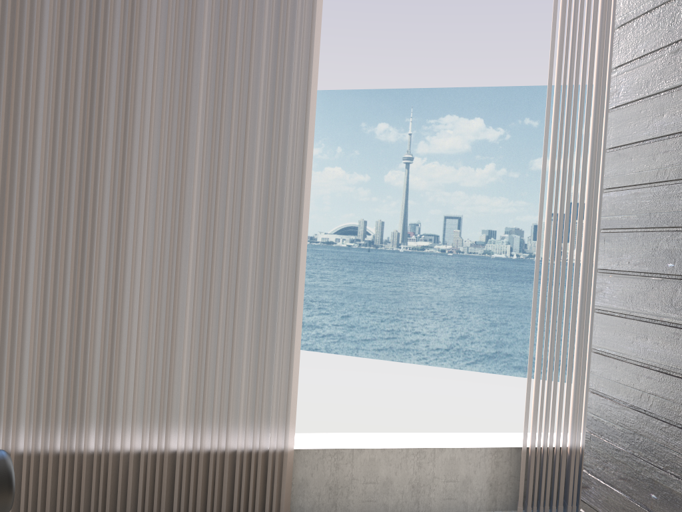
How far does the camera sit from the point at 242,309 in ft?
6.96

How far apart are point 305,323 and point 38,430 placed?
104 feet

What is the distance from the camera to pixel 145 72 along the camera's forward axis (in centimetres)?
200

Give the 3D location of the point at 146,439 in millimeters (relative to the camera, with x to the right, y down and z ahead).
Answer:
(-672, 633, 2039)

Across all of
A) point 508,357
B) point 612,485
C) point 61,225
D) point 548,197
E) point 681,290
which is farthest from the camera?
point 508,357

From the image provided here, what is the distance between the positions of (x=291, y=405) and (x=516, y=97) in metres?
30.5

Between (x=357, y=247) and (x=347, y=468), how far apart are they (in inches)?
1192

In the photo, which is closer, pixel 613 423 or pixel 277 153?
pixel 613 423

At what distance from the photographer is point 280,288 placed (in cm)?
212

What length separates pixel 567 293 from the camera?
236cm

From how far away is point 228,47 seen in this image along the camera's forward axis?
206 cm

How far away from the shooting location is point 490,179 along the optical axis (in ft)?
99.6

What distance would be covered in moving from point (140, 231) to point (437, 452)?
1412 mm

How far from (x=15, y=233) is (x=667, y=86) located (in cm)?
202

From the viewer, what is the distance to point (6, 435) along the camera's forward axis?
1.94m

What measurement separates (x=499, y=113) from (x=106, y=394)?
30616 mm

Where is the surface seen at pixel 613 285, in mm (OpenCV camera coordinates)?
(825, 90, 1790)

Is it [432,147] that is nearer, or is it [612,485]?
[612,485]

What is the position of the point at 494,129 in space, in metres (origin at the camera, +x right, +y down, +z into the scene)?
(7.88, -6.48, 30.31)

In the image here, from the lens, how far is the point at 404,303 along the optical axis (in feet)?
104

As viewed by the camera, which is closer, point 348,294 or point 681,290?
point 681,290

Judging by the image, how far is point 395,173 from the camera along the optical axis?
3189 cm

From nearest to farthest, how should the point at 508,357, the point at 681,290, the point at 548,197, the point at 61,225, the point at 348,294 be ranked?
1. the point at 681,290
2. the point at 61,225
3. the point at 548,197
4. the point at 508,357
5. the point at 348,294
